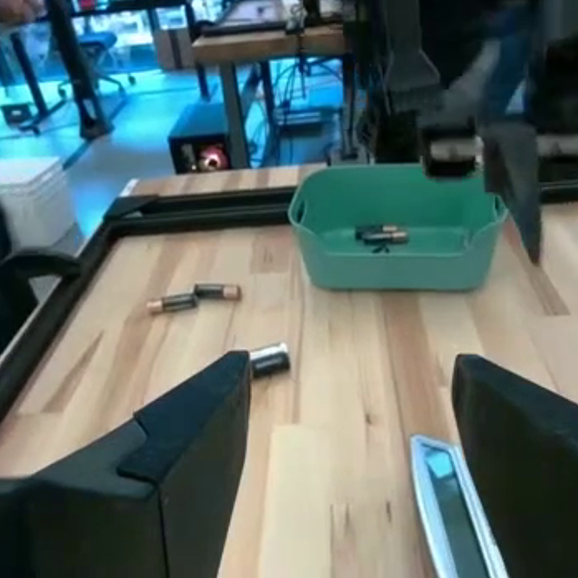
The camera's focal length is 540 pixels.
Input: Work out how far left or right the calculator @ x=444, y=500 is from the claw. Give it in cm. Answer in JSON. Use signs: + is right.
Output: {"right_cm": 6.6}
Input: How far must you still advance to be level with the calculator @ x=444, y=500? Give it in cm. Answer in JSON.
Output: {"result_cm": 14.5}
